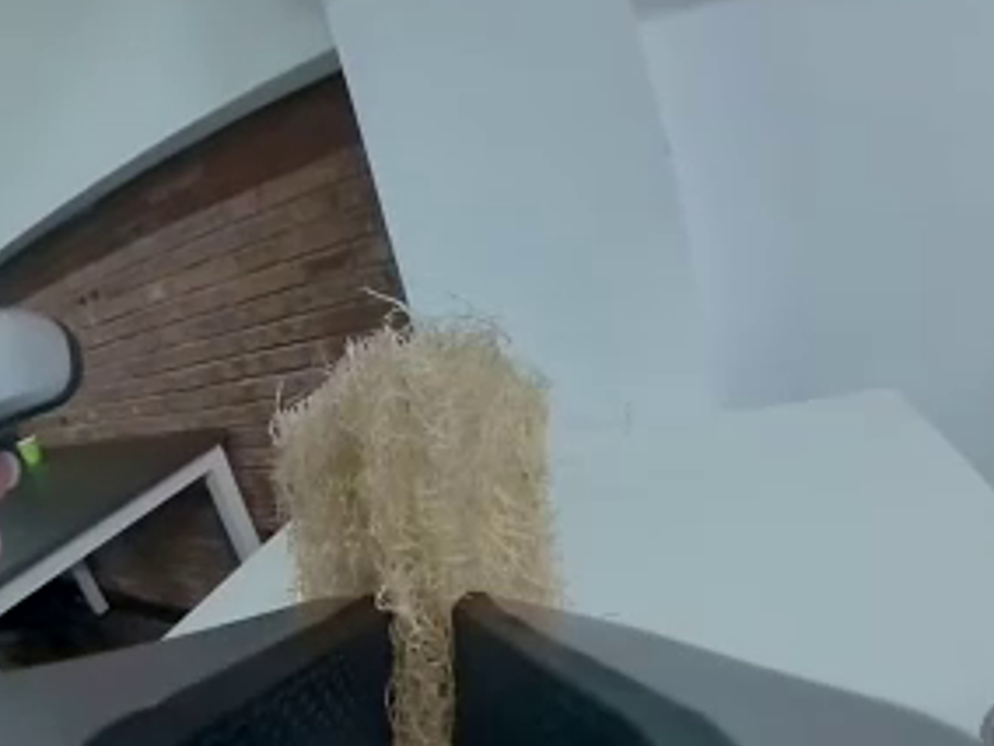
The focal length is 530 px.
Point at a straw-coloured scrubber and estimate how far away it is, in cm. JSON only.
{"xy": [418, 464], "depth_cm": 10.7}
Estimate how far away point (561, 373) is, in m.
0.707
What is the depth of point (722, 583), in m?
0.378
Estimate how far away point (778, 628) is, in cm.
31.4
